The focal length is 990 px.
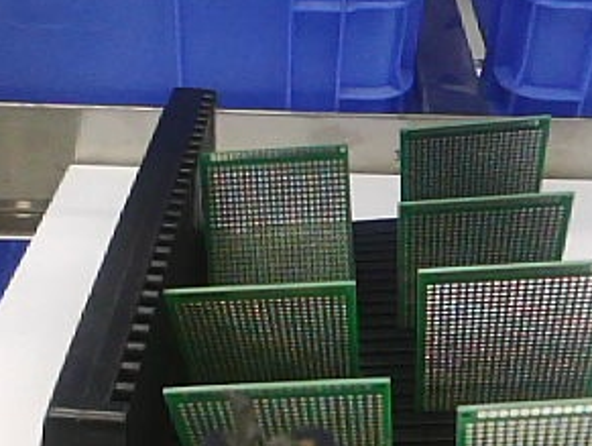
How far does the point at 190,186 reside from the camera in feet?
1.23

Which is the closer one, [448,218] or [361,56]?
[448,218]

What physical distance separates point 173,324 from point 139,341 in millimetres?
32

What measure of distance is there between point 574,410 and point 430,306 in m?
0.07

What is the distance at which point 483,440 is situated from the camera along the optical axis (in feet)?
0.84

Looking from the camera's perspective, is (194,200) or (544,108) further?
(544,108)

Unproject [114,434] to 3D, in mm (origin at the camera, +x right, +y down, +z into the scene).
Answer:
(-45, 53, 246)

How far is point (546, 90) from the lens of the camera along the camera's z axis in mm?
603

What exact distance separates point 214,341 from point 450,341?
7.8cm

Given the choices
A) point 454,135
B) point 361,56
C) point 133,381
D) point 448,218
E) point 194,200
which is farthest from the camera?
point 361,56

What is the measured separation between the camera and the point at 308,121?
60.5 centimetres

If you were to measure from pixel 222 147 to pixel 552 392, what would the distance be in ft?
1.03

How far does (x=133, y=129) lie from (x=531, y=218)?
314mm

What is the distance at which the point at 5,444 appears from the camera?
1.246 feet

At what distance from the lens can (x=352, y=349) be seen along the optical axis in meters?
0.33

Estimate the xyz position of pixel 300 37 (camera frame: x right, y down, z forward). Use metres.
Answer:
(0.002, -0.107, 0.583)

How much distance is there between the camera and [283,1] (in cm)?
56.9

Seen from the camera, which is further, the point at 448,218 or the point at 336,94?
the point at 336,94

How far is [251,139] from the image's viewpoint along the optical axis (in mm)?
610

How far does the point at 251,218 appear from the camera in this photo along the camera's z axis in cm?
40.9

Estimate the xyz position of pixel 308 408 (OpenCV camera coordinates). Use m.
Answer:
(0.003, 0.049, 0.264)

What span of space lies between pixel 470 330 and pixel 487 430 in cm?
7.4

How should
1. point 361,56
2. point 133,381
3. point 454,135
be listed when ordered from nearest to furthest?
1. point 133,381
2. point 454,135
3. point 361,56
